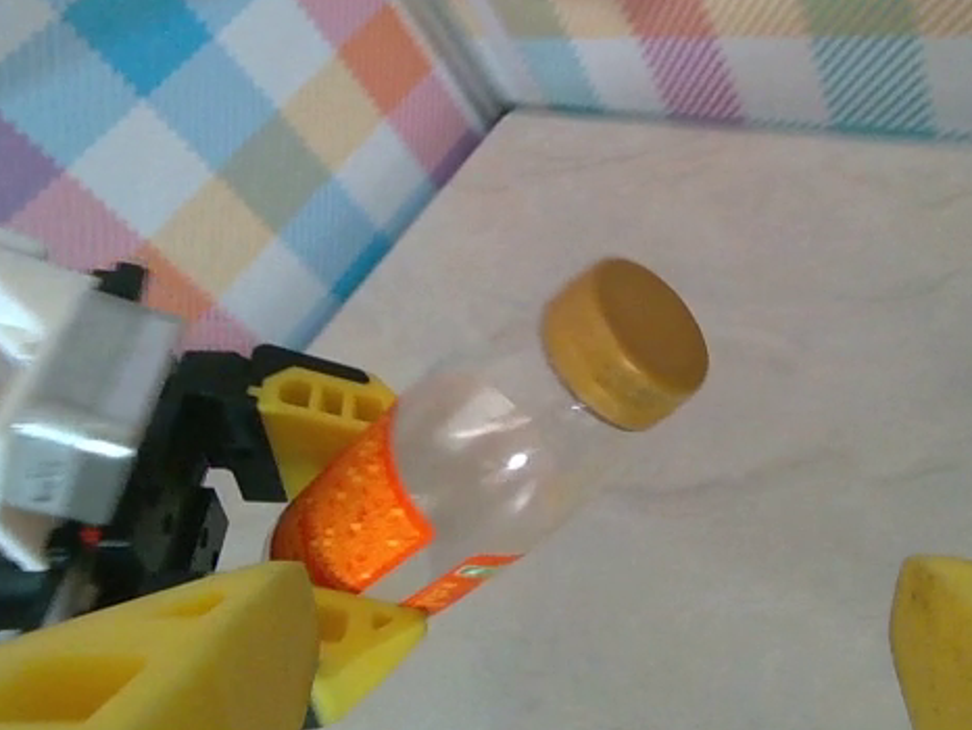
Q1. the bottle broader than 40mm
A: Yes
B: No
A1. A

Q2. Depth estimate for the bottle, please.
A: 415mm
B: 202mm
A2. B

